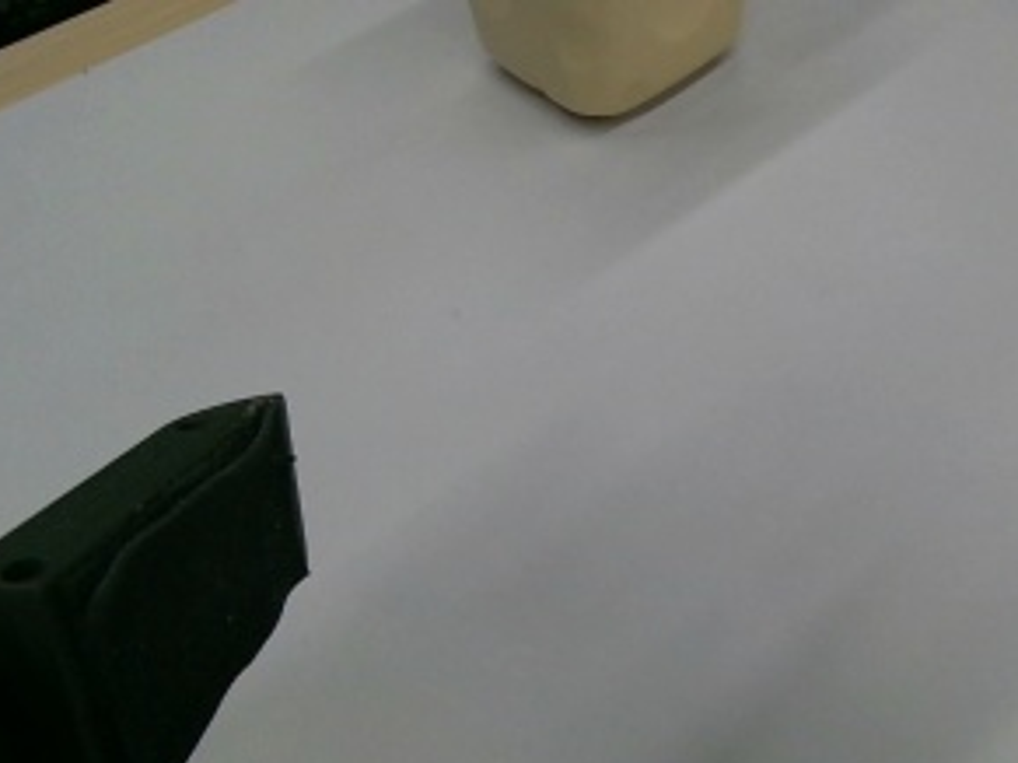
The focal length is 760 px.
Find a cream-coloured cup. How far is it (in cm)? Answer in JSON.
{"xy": [599, 54], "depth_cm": 24.5}
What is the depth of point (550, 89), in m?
0.269
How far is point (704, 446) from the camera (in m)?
0.201
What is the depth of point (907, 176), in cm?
24.8
